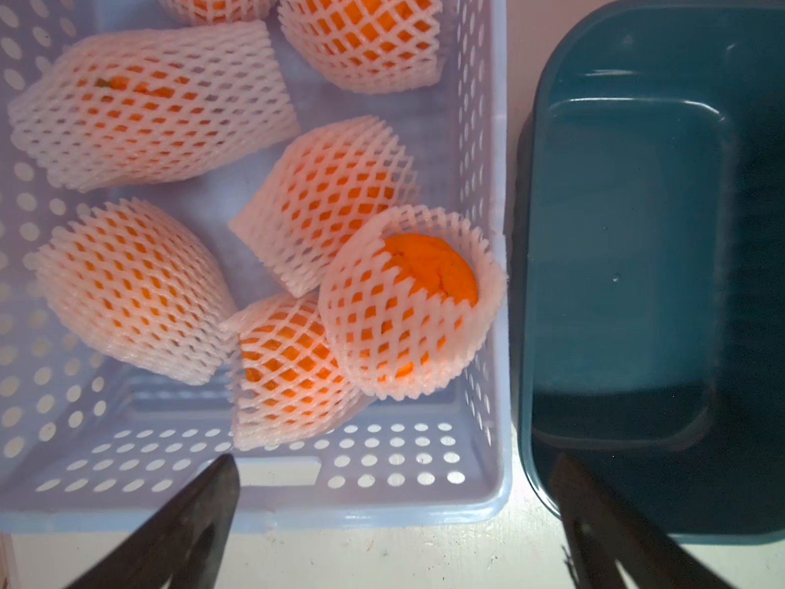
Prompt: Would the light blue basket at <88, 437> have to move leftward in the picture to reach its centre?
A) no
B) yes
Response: A) no

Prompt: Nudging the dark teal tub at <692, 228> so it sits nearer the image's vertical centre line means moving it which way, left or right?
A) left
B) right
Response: A) left

